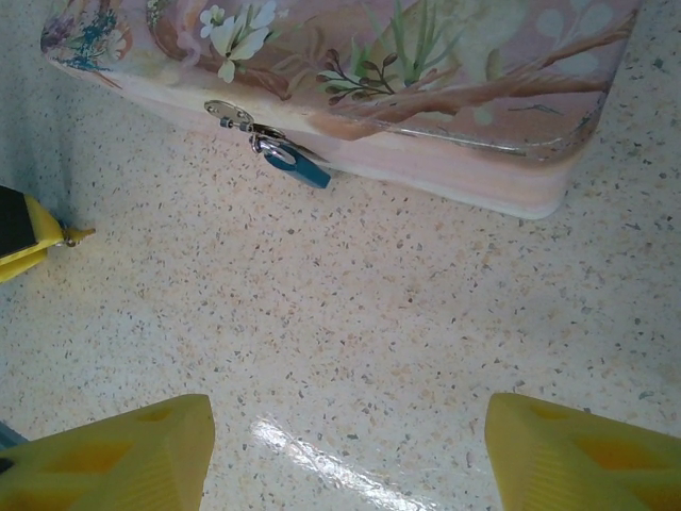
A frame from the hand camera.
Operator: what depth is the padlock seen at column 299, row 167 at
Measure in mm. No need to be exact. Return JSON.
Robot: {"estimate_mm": 192}
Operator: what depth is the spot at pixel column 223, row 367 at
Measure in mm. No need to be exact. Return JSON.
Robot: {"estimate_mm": 238}
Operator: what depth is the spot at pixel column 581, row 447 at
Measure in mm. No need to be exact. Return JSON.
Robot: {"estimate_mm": 70}
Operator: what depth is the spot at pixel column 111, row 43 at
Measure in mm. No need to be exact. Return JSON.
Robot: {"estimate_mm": 180}
